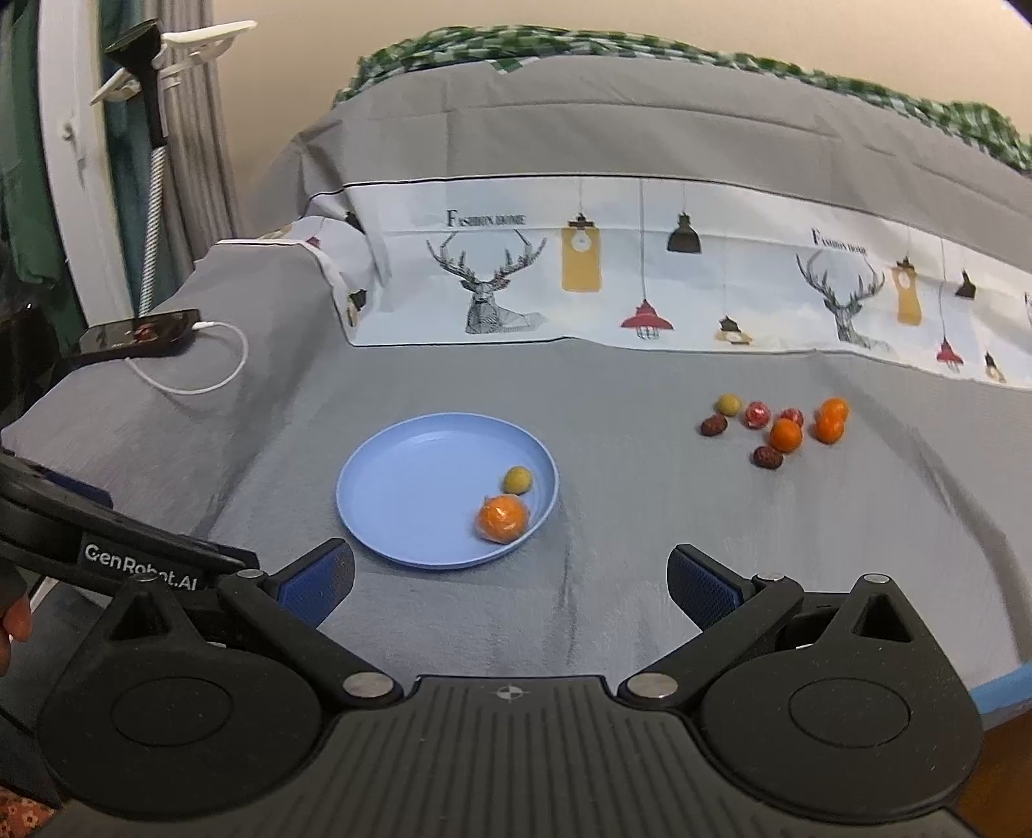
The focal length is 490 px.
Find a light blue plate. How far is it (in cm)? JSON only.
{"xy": [413, 490], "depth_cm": 44.5}
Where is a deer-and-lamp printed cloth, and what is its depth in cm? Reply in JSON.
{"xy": [645, 271], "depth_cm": 72.0}
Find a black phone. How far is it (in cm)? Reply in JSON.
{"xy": [139, 339], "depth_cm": 37.1}
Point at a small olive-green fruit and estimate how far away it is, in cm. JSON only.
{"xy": [518, 479], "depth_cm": 43.6}
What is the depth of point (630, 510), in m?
0.418
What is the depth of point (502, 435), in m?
0.489
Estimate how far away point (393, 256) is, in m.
0.735
